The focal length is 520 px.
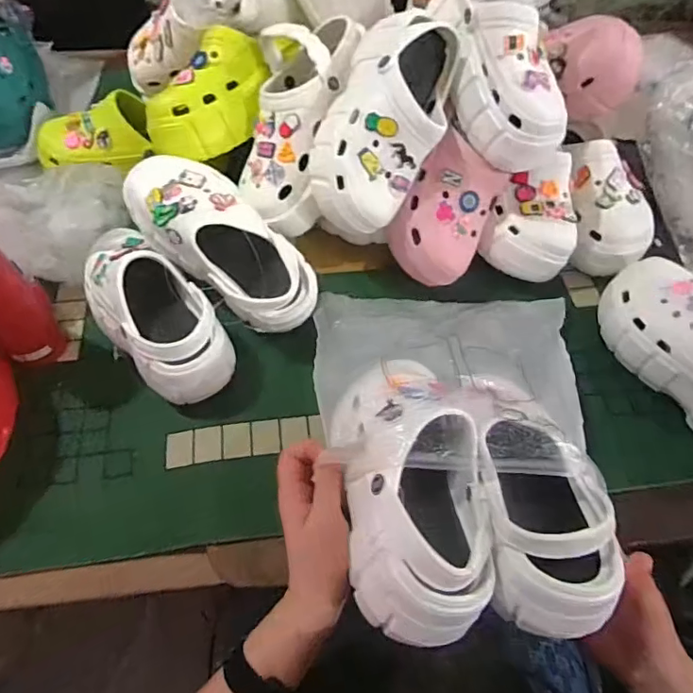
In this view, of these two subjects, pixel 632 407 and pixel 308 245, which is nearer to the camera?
pixel 632 407

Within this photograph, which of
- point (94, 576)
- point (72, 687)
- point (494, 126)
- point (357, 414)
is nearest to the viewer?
point (357, 414)

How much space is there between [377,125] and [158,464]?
432 mm

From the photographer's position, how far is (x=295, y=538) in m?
0.413

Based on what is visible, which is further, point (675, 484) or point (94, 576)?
point (675, 484)

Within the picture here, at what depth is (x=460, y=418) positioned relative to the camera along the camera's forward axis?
415 mm

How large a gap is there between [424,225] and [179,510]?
418 millimetres

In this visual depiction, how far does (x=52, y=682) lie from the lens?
1.010 meters

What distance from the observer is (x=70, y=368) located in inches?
24.44

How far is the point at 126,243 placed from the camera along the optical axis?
623 mm

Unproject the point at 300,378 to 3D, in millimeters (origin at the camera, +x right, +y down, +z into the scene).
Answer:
(-52, 36, 593)

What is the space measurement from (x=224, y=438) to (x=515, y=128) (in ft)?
1.503

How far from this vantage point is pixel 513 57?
54.8cm

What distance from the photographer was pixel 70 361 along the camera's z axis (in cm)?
62.4

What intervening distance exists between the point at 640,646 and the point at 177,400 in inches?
18.32

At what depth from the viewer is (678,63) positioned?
101.3cm

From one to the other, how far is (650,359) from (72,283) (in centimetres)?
72.2

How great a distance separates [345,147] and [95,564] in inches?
19.65

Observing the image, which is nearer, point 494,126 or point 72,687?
point 494,126

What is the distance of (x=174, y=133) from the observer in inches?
24.44

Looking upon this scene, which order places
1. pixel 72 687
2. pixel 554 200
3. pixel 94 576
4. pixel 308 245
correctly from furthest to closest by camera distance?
pixel 72 687
pixel 308 245
pixel 554 200
pixel 94 576

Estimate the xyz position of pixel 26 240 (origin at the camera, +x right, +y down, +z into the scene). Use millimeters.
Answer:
(-372, -124, 609)

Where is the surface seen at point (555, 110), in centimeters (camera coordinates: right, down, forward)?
(22.4, -25.2, 56.1)
